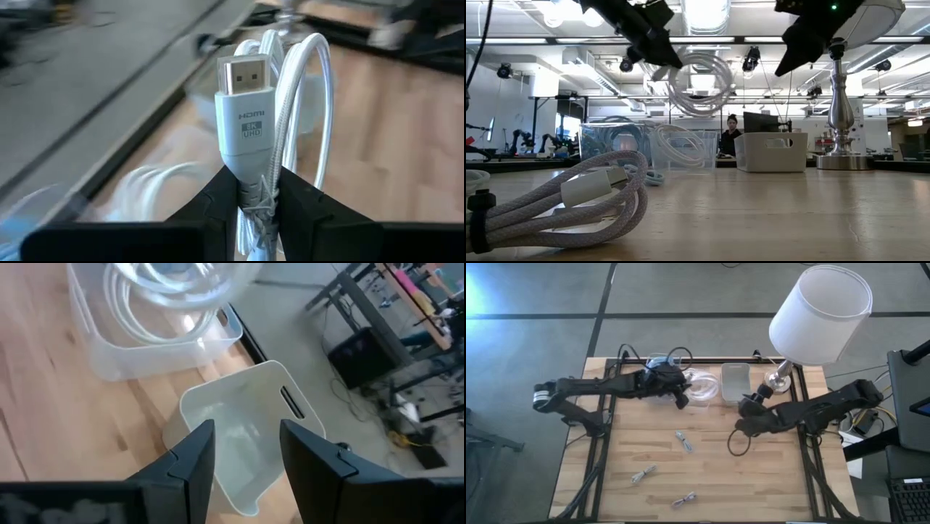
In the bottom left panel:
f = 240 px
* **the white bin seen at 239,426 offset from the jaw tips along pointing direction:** 8.7 inches
